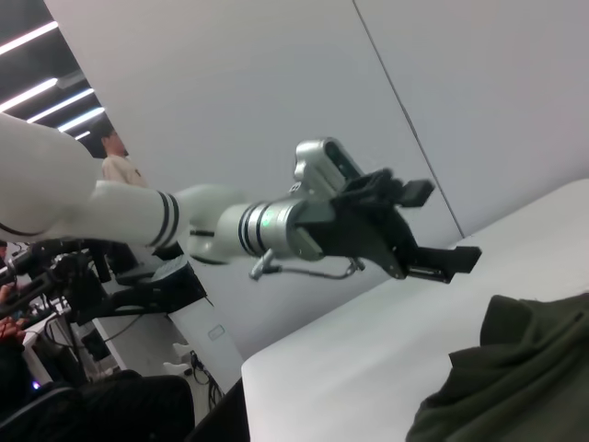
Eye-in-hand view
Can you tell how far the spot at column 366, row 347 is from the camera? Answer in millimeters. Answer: 669 millimeters
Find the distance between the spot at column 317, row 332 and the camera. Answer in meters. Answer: 0.808 meters
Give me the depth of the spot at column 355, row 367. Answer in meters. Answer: 0.629 meters
